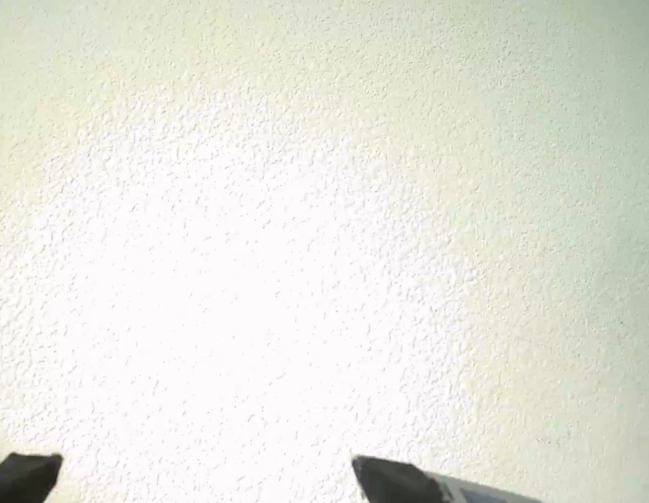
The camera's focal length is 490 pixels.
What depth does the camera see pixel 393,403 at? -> approximately 30.5cm
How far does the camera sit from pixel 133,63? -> approximately 32.6cm
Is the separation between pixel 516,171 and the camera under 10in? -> no
